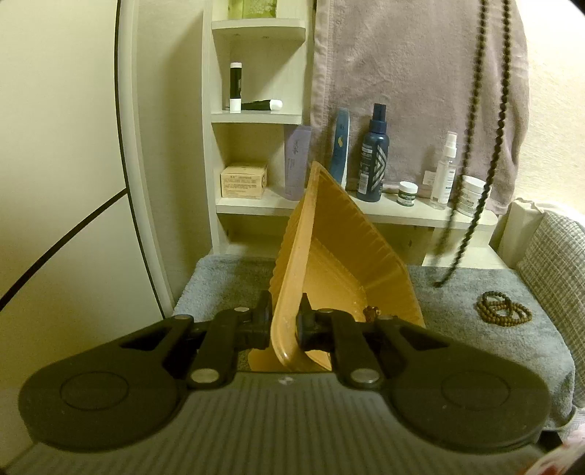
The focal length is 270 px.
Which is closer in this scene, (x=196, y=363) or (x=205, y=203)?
(x=196, y=363)

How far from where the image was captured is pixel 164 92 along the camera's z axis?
0.398 m

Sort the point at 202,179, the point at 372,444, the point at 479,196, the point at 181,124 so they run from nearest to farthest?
1. the point at 372,444
2. the point at 479,196
3. the point at 181,124
4. the point at 202,179

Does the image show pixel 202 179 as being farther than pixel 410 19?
Yes

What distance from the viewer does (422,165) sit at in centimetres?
41.8

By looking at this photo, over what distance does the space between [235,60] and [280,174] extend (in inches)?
8.16

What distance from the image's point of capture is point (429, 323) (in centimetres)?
31.8

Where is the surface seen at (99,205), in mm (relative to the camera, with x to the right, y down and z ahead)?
(-287, -42, 351)

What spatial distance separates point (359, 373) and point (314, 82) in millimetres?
402

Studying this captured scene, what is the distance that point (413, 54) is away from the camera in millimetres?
326

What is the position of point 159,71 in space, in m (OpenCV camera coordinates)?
(-0.218, -0.282, 0.378)

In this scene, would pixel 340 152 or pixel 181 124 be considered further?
pixel 181 124

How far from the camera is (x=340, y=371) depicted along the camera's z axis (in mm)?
62

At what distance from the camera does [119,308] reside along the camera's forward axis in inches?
16.25

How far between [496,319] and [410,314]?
0.176 meters

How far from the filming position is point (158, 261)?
52.1cm

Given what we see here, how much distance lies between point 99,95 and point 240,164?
0.261 m

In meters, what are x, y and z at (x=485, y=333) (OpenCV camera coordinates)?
(0.284, 0.143, 0.289)

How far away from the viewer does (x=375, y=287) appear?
1.181 ft

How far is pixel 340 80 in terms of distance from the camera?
1.182 ft

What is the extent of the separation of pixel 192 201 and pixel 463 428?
520mm

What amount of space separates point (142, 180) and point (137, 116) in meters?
0.116

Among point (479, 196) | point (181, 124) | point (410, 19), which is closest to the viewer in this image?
point (410, 19)
